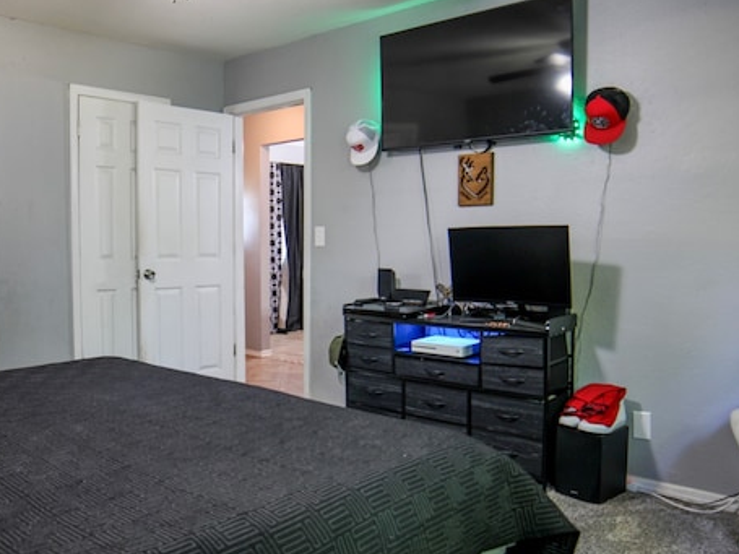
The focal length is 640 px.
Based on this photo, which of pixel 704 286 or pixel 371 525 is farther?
pixel 704 286

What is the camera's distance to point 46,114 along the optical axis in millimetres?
3814

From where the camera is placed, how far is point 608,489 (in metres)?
2.86

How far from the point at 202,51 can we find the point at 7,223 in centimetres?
181

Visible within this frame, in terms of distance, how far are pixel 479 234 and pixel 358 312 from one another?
0.76 metres

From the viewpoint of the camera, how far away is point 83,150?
13.0ft

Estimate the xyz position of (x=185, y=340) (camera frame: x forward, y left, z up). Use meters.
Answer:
(4.41, 1.30, -0.45)

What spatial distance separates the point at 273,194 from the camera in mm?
7468

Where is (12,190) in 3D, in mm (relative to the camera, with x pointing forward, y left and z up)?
(3674, 2146, 518)

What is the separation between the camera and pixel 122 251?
4.17m

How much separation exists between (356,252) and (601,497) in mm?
1963

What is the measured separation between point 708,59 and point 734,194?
584 mm

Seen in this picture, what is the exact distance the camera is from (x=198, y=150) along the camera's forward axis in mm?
4453

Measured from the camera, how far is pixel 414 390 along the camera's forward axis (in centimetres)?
324

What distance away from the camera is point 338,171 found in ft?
13.5

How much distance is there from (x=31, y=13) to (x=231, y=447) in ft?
11.1

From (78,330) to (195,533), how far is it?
3.41 meters

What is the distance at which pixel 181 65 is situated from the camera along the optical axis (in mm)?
4531

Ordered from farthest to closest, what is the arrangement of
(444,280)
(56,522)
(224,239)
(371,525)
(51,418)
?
(224,239), (444,280), (51,418), (371,525), (56,522)

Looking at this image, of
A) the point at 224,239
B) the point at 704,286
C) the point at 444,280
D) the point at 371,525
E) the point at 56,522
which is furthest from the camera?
the point at 224,239

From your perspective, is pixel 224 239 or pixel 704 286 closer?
pixel 704 286

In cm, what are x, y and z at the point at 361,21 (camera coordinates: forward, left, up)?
(394, 5, 156)
